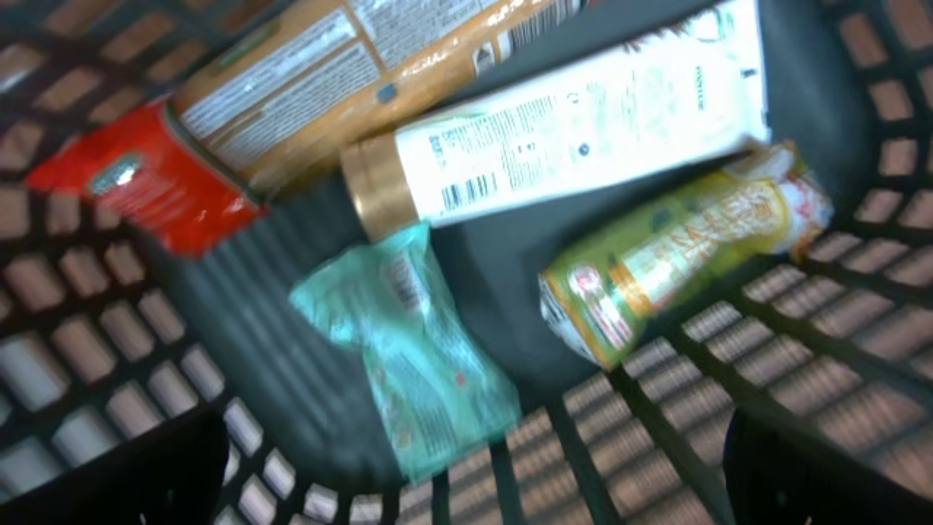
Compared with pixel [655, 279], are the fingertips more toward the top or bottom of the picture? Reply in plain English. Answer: The fingertips are closer to the bottom edge than pixel [655, 279].
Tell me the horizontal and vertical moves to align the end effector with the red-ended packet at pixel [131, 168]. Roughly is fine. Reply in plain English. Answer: Approximately 0.13 m left and 0.02 m up.
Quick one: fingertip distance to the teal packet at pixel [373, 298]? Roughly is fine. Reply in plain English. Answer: 0.15 m away.
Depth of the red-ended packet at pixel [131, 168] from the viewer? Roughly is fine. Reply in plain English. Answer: 0.18 m or so.
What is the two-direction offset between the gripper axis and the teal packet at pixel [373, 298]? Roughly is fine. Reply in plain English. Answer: Move the gripper 0.05 m left and 0.05 m down.
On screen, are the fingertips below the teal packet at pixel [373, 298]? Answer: Yes.
